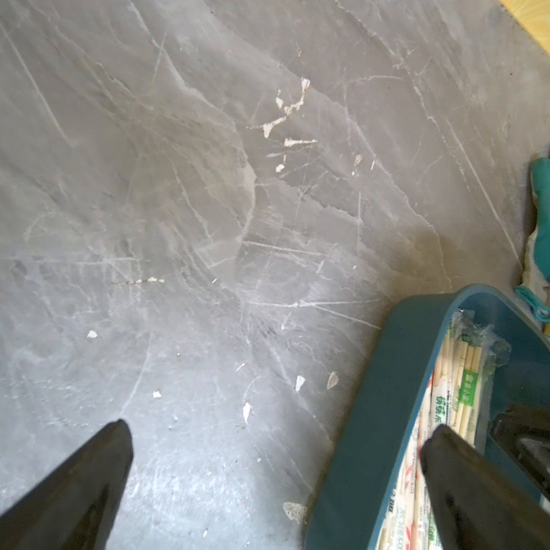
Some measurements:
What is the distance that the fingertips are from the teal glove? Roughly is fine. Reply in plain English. 420 mm, roughly.
